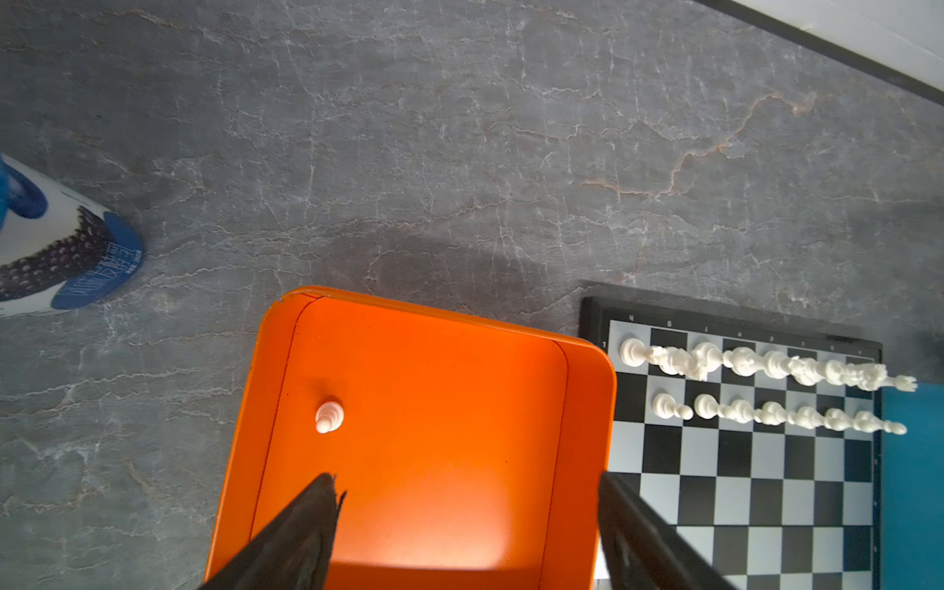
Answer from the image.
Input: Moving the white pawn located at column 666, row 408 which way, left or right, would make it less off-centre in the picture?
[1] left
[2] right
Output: [1]
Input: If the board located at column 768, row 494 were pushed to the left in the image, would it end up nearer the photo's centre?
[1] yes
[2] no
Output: [1]
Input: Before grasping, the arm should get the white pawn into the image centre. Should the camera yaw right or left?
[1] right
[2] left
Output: [1]
